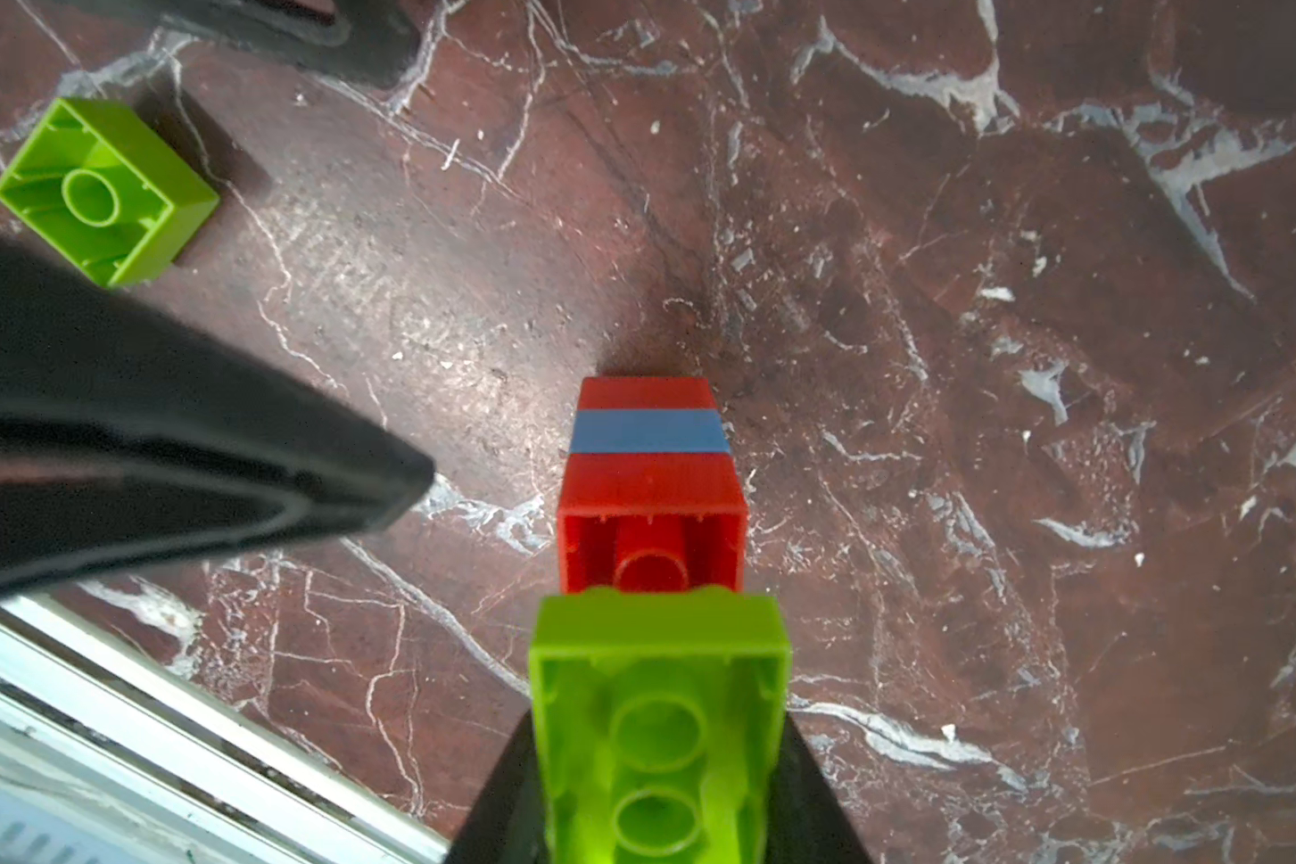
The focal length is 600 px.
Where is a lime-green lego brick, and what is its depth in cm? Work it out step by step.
Location: (656, 673)
Opposite edges: (540, 762), (775, 762)
Size in the image = 775 - 540 = 235 px
Physical size ~ 3.1 cm
Depth = focal length * physical size / size in the image = 600 * 3.1 / 235 = 7.9 cm
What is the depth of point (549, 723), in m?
0.078
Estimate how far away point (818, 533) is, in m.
0.222
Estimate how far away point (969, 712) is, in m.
0.257
